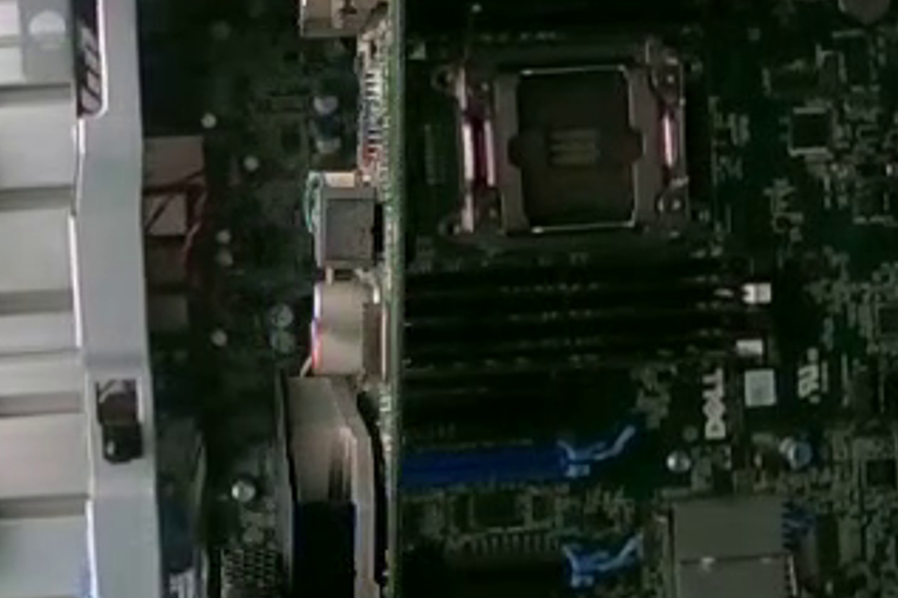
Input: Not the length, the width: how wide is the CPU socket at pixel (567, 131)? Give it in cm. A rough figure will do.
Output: 8 cm.
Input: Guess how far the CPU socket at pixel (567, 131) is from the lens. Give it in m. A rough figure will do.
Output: 0.42 m.
